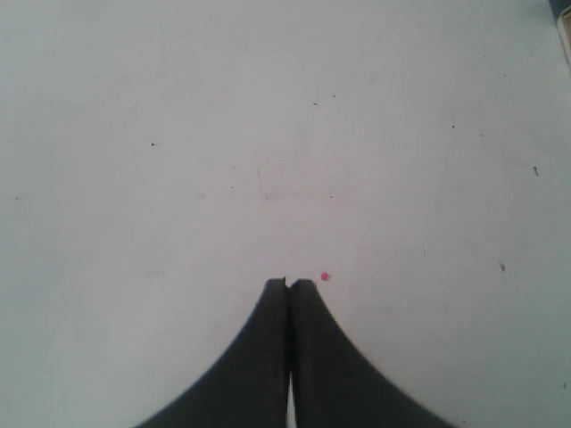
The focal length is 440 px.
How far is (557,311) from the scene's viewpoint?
0.214 metres

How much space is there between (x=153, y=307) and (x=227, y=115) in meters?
0.123

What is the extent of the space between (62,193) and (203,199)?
0.071 metres

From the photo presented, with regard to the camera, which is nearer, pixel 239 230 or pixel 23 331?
pixel 23 331

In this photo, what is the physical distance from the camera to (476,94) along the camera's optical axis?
297 millimetres

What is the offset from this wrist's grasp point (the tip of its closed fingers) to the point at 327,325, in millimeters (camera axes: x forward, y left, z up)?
(-29, -7, 5)

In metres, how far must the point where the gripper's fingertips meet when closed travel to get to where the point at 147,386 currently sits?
0.092

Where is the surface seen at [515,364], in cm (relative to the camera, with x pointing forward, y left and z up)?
(19.7, -10.3, -7.6)

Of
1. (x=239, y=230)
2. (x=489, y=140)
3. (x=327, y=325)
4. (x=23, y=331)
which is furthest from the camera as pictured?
(x=489, y=140)

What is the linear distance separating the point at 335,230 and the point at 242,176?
0.059m

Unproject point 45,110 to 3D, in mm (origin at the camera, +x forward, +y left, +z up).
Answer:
(255, 137, 48)

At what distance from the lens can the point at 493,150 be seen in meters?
0.270

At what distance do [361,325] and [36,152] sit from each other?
19.0 centimetres

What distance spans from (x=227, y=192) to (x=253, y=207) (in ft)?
0.056

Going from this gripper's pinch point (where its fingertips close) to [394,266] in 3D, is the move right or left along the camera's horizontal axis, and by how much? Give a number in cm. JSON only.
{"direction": "right", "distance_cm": 5.3}

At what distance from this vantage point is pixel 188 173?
239 mm

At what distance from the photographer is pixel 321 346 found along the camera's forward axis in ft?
0.270

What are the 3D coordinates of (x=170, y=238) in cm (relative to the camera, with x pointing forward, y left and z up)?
(21.5, 5.6, -2.2)

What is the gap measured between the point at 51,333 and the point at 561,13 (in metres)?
0.410

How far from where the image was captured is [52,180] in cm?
22.8

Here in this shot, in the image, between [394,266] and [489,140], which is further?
[489,140]

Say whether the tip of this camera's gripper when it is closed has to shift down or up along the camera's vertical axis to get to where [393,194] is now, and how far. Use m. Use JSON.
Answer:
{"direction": "up", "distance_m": 0.032}

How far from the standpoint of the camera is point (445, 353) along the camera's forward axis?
0.647 ft

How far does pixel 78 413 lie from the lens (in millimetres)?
170

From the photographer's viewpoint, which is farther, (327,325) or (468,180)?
(468,180)

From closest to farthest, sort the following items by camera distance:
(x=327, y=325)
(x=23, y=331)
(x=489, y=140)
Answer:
(x=327, y=325) < (x=23, y=331) < (x=489, y=140)

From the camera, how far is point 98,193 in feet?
0.743
